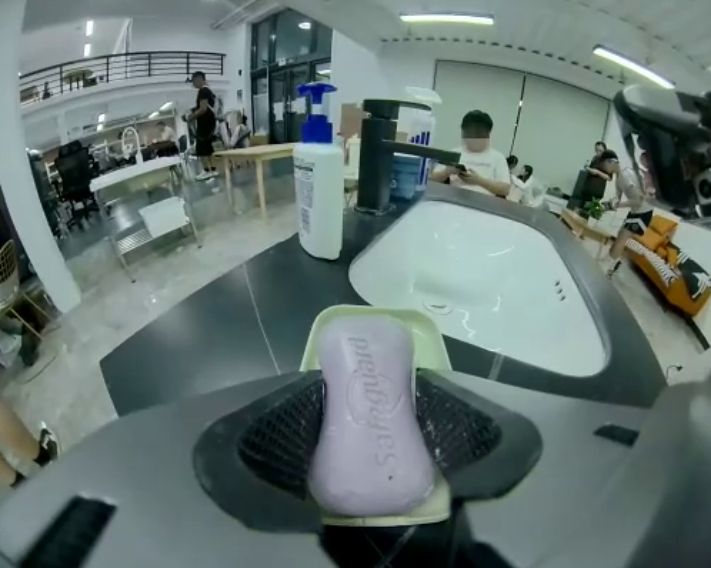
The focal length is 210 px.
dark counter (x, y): (207,331)
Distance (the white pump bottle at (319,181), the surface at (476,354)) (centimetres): 19
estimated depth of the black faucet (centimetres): 28
